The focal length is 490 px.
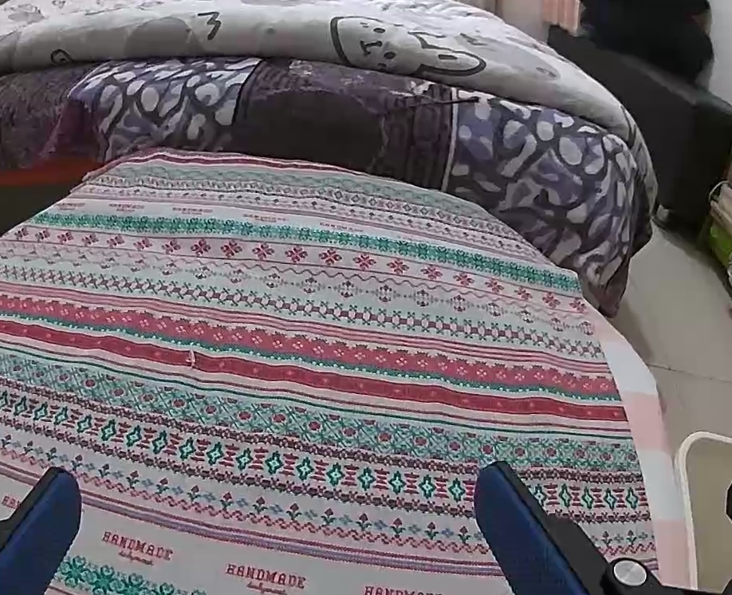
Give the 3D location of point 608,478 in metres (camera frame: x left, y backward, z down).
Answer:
(-0.165, -0.282, 0.114)

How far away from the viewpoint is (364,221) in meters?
0.466

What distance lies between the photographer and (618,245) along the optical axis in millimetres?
572

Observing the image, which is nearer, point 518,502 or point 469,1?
point 518,502

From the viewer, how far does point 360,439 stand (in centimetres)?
28.7

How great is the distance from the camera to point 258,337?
0.339 meters

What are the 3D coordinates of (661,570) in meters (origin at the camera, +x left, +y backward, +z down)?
(-0.193, -0.230, 0.159)

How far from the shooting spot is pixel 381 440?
0.945 feet

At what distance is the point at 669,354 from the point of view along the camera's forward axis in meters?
0.809

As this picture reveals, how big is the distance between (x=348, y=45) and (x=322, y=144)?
0.169 meters

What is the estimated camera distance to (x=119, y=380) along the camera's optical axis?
0.962 feet

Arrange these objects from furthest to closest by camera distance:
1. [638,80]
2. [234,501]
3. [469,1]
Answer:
1. [469,1]
2. [638,80]
3. [234,501]

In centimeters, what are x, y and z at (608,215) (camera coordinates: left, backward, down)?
(-30.0, -54.6, -10.3)

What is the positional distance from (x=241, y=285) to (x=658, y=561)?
0.364 meters

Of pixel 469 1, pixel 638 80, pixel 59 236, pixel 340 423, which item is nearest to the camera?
pixel 340 423

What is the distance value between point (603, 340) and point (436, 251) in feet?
0.551

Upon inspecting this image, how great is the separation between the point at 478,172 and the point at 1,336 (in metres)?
0.530

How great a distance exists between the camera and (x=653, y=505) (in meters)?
0.267

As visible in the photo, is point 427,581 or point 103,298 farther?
point 103,298

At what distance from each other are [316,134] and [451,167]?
0.166 m

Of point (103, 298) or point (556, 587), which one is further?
point (103, 298)

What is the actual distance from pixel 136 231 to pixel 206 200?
77 mm

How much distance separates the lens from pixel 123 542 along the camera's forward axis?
0.210 metres
